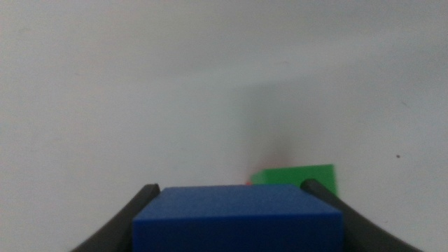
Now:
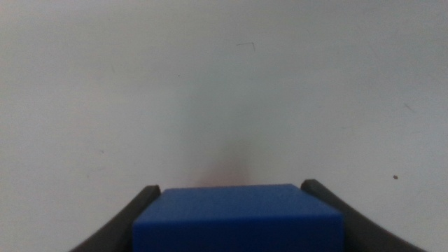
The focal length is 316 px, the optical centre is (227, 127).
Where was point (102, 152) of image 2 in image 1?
[183, 154]
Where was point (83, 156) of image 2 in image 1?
[169, 157]
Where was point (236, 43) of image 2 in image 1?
[275, 66]
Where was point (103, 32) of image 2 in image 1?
[174, 63]
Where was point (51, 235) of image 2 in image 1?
hidden
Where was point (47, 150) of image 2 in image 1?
[142, 154]
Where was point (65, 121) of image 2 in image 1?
[153, 132]
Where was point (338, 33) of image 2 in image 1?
[352, 54]
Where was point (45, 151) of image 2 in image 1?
[140, 155]
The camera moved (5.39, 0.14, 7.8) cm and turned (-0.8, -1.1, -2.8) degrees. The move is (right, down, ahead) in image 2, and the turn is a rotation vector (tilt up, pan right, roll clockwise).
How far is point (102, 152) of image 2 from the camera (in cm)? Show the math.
In image 1: (183, 154)
Lens distortion: small
With the camera's turn undone = (183, 154) rotated by (0.8, 1.1, 2.8) degrees = (188, 147)
Disparity in x = 188 - 102 = 86 px
Pixels from centre = 188 - 227 = -39 px
Depth = (focal length * move right - pixels from centre * move ahead) / disparity = (316 * 5.39 - (-39) * 7.8) / 86 = (1703.24 - (-304.2)) / 86 = 2007.44 / 86 = 23.3 cm
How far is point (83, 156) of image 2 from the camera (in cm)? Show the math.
In image 1: (169, 157)
Lens distortion: small
With the camera's turn undone = (169, 157) rotated by (0.8, 1.1, 2.8) degrees = (174, 150)
Disparity in x = 174 - 83 = 91 px
Pixels from centre = 174 - 227 = -53 px
Depth = (focal length * move right - pixels from centre * move ahead) / disparity = (316 * 5.39 - (-53) * 7.8) / 91 = (1703.24 - (-413.4)) / 91 = 2116.64 / 91 = 23.3 cm
